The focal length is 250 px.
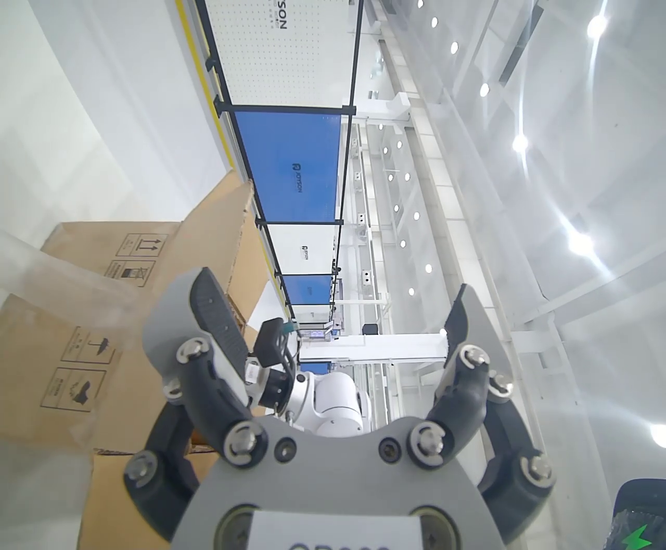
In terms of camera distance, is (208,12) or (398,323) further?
(398,323)

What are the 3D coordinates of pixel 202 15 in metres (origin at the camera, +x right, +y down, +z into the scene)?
(-0.932, -1.762, 1.537)

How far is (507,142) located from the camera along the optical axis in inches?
209.61

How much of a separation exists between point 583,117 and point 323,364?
7762 mm

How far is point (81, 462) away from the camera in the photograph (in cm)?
16.1

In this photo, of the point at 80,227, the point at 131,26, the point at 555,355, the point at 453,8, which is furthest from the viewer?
the point at 453,8

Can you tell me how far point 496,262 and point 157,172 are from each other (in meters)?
6.820

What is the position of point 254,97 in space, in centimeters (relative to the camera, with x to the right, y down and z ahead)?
(-71.3, -149.4, 202.7)

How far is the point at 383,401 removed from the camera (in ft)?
25.134

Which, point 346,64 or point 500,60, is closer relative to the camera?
point 346,64

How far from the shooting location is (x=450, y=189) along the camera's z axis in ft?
23.358

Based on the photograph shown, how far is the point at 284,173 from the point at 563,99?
5.009m

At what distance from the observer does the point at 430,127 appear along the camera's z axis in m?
7.768

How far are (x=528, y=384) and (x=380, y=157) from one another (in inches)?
336.35

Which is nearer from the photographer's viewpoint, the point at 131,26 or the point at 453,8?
the point at 131,26

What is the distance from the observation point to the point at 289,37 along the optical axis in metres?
1.679

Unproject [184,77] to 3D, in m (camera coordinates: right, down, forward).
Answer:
(-1.020, -1.305, 1.545)

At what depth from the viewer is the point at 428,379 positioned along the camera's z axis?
7.404 metres

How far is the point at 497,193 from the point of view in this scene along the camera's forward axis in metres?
5.794

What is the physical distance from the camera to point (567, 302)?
427.5 cm

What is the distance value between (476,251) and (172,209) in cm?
689.7

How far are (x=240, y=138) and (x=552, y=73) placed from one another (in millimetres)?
5546

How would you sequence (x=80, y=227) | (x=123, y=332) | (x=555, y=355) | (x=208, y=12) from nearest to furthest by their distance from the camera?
(x=123, y=332) → (x=80, y=227) → (x=208, y=12) → (x=555, y=355)
